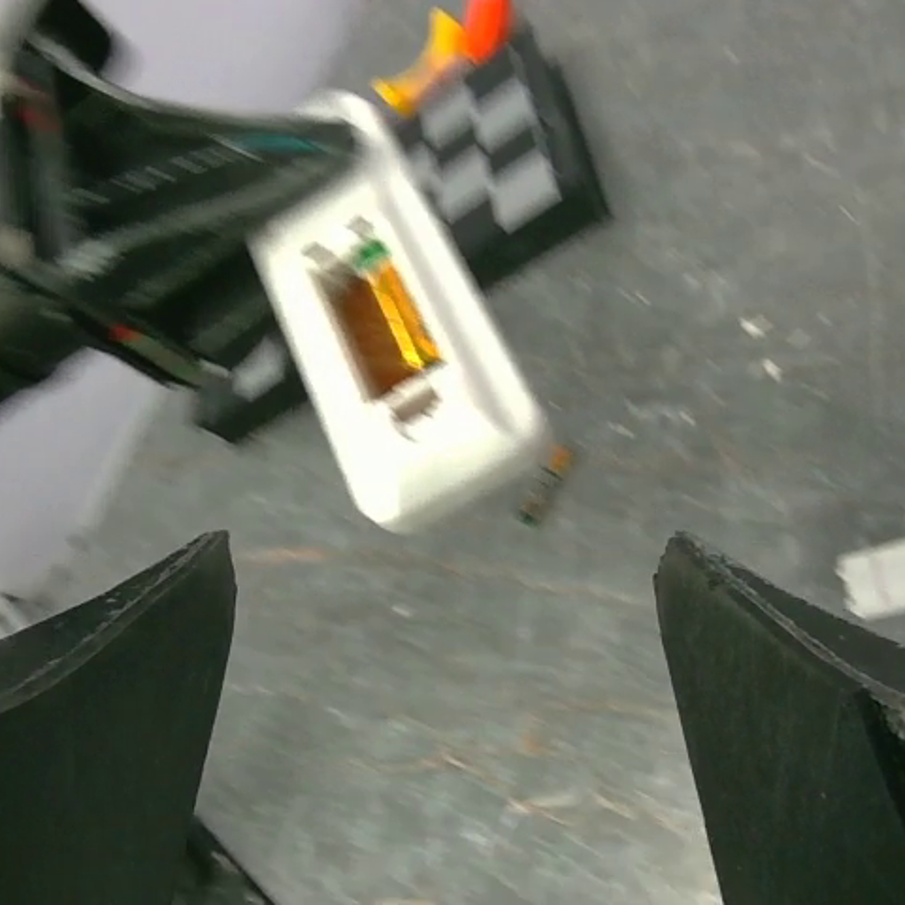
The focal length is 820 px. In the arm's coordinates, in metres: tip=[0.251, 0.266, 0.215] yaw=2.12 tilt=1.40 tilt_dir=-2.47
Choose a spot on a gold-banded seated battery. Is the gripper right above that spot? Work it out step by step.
Gold-banded seated battery: at (381, 321)
Going straight down, the gripper lands at: (776, 714)
Error right in the picture: about -0.029 m
Error up in the picture: about 0.071 m
Picture right, in the arm's axes = (cos(yaw), sin(yaw)) = (cos(2.12), sin(2.12)) = (-0.522, 0.853)
Picture up, in the arm's axes = (-sin(yaw), cos(yaw)) = (-0.853, -0.522)
Move = error right * picture right + error up * picture up = -0.029 * (-0.522, 0.853) + 0.071 * (-0.853, -0.522) = (-0.045, -0.062) m
New position = tip + move = (0.251, 0.266) + (-0.045, -0.062) = (0.206, 0.204) m
Length of the move = sqrt((-0.045)^2 + (-0.062)^2) = 0.077 m
Lined up (within 0.02 m)? 0.077 >= 0.02, so no
